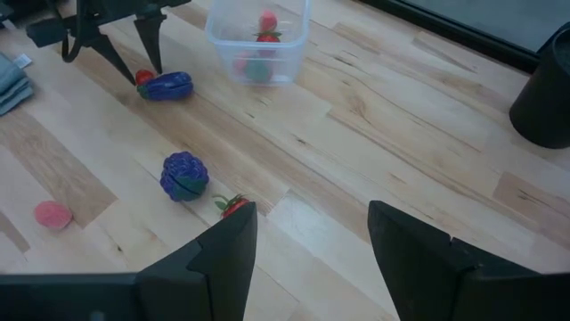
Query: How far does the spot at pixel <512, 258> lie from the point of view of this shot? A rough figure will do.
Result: 30 centimetres.
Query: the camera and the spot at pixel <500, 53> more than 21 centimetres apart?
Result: Yes.
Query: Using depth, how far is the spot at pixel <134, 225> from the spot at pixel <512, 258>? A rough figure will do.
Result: 41 centimetres.
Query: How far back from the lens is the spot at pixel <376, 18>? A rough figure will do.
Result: 49 centimetres.
